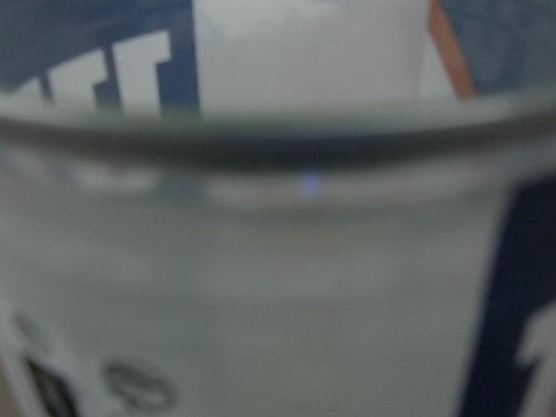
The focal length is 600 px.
[INFO] sensor-to-spot at pixel (20, 183) distance: 3.6 inches
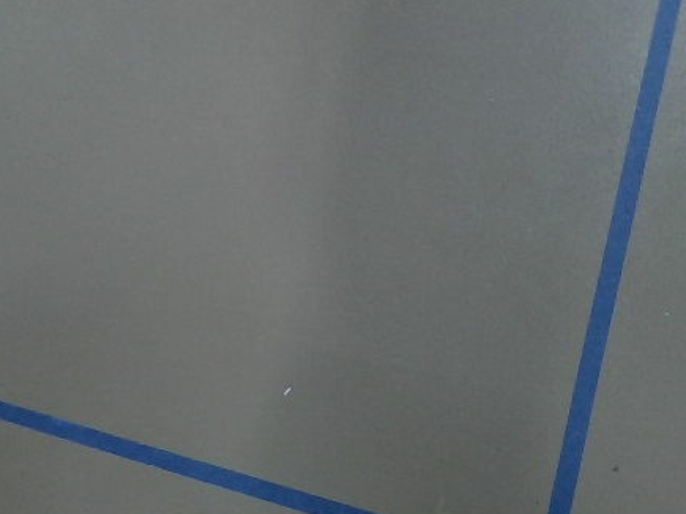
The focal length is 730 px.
[INFO] sensor-to-spot at pixel (391, 148) distance: 15.6 inches
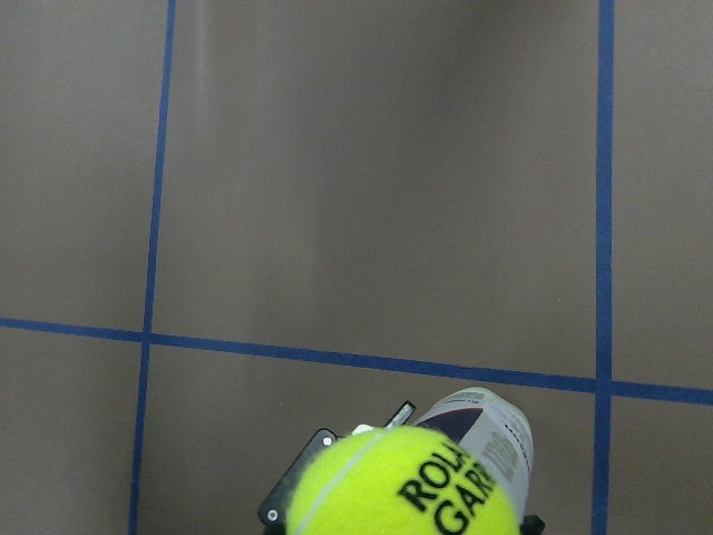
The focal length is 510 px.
[INFO] sensor-to-spot at pixel (32, 293) distance: 22.2 inches
